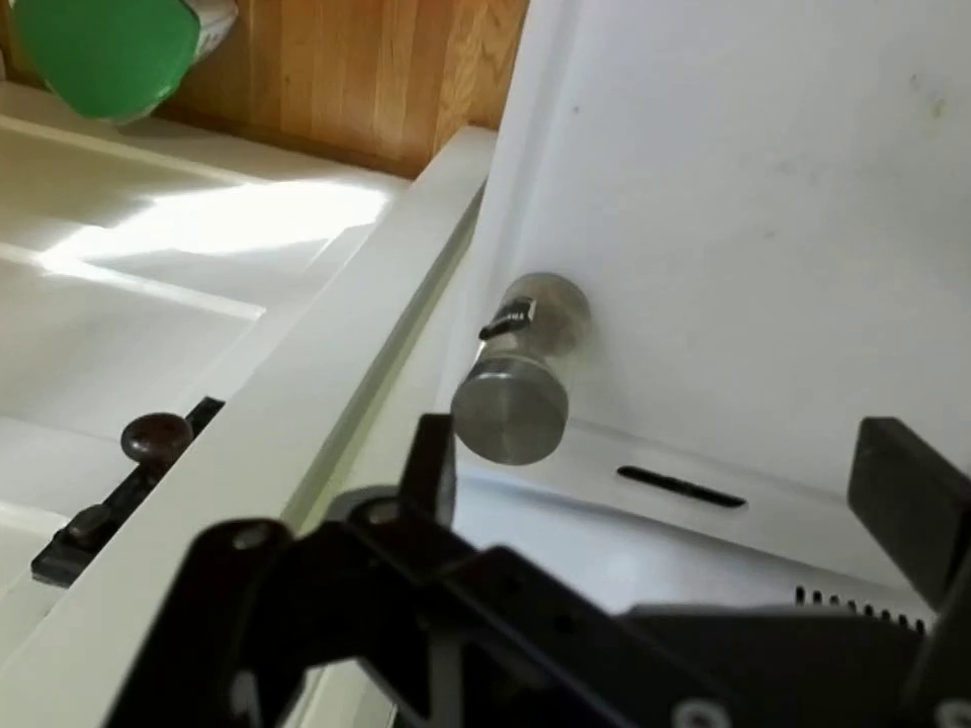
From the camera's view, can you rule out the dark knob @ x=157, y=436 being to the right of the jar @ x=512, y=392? Yes.
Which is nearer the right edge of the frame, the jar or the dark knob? The jar.
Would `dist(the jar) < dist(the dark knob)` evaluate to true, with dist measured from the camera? Yes.
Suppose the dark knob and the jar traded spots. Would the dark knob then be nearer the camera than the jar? Yes.
